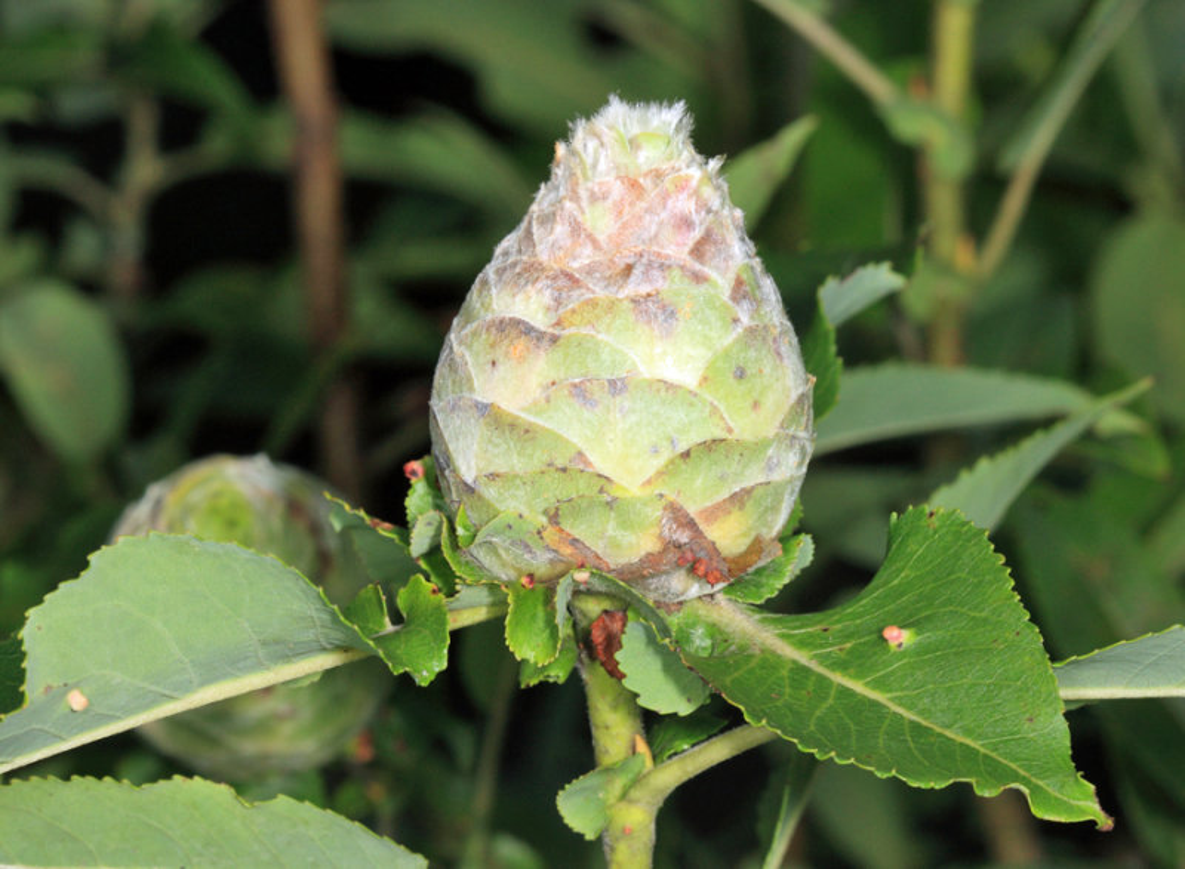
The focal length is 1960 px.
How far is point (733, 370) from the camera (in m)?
0.111
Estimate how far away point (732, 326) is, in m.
0.111
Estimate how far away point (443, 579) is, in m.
0.120
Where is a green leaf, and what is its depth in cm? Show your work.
Position in the image: (911, 677)
Endpoints: (674, 615), (1062, 718)
Apparent span = √((1062 − 674)² + (718 − 615)²) = 401 px
True span ≈ 2.3 cm
Depth = focal length × true span ÷ apparent span = 1960 × 2.3 ÷ 401 = 11.2 cm
